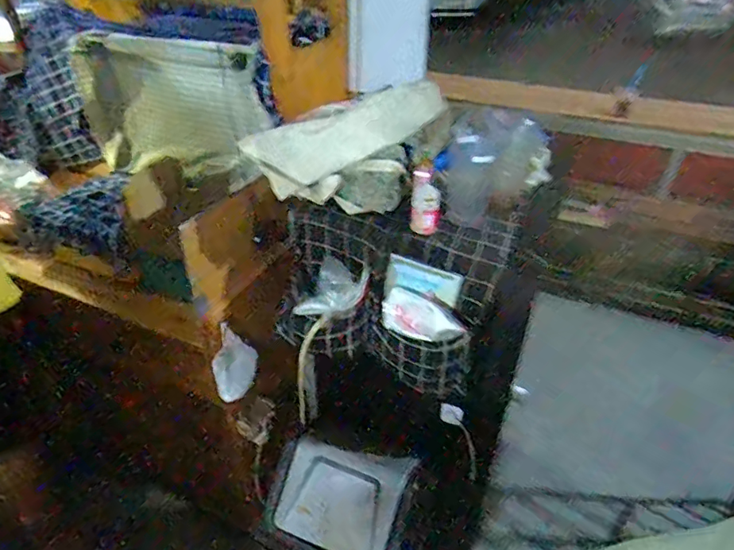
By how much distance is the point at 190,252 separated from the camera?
3.136 ft

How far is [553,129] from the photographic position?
38.11 inches

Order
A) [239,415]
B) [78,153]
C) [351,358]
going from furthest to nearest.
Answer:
[78,153]
[239,415]
[351,358]

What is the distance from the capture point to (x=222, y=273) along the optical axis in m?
1.00

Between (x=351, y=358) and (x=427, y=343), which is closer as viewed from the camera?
(x=427, y=343)

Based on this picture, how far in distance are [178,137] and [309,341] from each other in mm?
631

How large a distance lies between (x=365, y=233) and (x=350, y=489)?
1.706ft

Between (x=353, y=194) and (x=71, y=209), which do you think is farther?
(x=71, y=209)

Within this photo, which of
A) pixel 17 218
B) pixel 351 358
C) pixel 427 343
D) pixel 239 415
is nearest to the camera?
pixel 427 343

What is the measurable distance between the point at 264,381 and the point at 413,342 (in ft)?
1.39

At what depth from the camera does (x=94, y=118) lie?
1.31m

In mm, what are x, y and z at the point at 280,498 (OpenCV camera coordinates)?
(-176, 458, 1047)

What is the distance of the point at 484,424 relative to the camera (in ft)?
3.49

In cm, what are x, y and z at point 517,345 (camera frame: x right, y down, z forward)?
(27.1, 12.7, 92.1)

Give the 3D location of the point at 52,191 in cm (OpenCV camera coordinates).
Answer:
(-91.6, -24.1, 148.8)

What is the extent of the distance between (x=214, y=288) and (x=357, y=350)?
30.9 cm

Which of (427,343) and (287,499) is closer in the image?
(427,343)

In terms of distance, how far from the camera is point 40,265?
4.317 feet

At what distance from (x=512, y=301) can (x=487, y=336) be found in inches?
3.27

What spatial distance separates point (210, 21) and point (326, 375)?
0.88m

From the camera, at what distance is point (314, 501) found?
1038mm

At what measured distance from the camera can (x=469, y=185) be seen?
36.94 inches

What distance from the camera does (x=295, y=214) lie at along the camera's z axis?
973 mm
